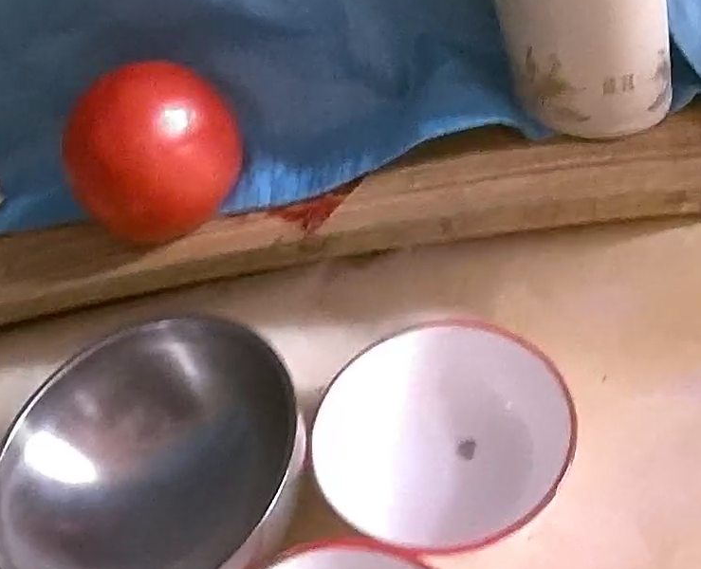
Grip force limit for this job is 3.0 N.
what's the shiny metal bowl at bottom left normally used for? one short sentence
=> It's normally used for holding or mixing food.
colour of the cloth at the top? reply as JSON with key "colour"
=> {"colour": "blue"}
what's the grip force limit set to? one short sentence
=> The grip force limit is 3.0 N.
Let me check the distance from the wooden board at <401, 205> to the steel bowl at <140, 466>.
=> 0.140 m
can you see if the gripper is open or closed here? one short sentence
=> No, the gripper's fingers aren't in view, so I can't tell whether it's open or closed.
